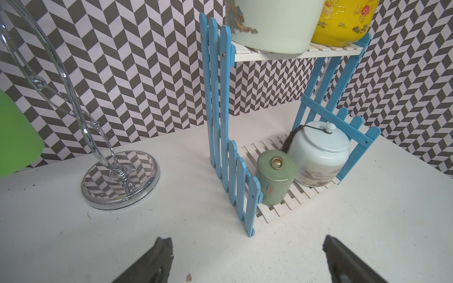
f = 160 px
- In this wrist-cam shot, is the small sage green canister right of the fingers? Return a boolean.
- True
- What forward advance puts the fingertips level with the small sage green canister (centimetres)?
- Approx. 20.3 centimeters.
